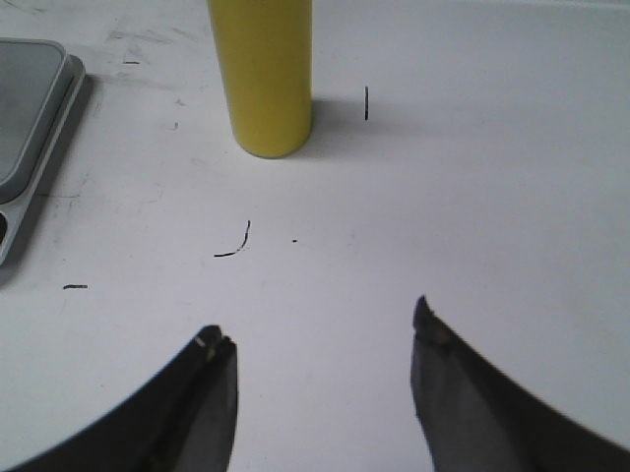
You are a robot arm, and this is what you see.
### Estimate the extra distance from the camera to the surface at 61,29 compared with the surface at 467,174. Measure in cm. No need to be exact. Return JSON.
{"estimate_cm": 8}

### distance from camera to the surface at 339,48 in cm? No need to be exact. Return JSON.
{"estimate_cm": 44}

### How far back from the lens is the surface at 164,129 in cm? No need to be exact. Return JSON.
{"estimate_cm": 39}

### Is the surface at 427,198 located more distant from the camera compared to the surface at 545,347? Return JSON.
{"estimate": true}

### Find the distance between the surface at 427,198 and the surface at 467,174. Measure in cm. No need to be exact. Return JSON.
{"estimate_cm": 4}

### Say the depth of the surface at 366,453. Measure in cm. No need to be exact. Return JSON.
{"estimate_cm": 27}

